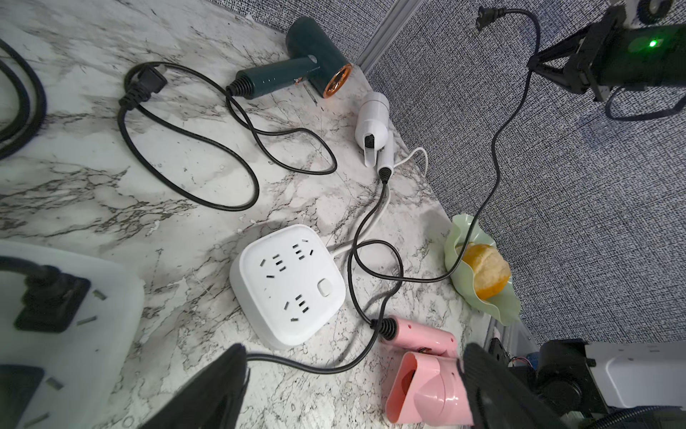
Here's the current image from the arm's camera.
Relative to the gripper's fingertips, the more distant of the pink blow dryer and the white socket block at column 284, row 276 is the pink blow dryer.
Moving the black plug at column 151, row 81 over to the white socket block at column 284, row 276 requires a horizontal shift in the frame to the right.
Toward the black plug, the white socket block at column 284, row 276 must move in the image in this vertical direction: up.
